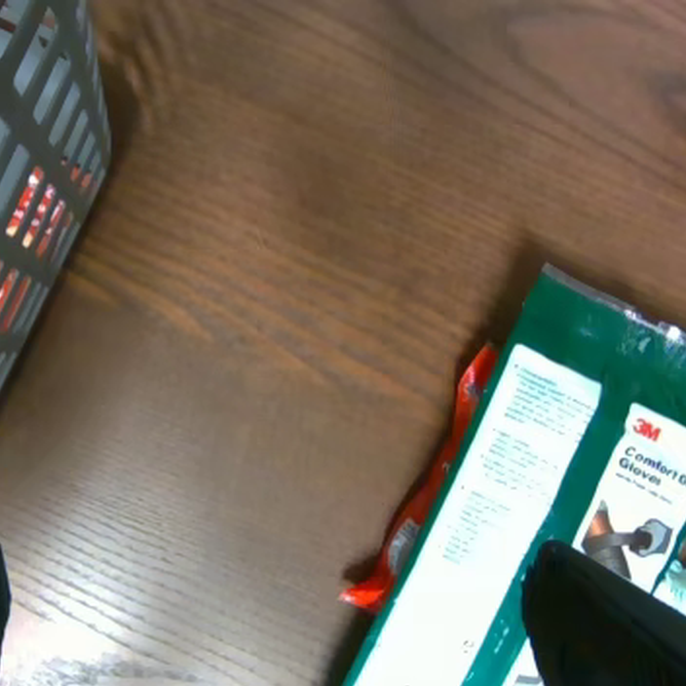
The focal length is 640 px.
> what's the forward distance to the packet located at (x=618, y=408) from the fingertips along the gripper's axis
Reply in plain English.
Measured along the approach axis, the fingertips are short of the packet located at (x=618, y=408) by 0.212 metres.
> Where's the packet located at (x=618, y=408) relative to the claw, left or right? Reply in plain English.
Compared with the jaws, the packet located at (x=618, y=408) is off to the right.
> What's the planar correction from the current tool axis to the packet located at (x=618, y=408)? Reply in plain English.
The in-plane displacement from the gripper axis to the packet located at (x=618, y=408) amounts to 0.187 metres to the right and 0.100 metres down.
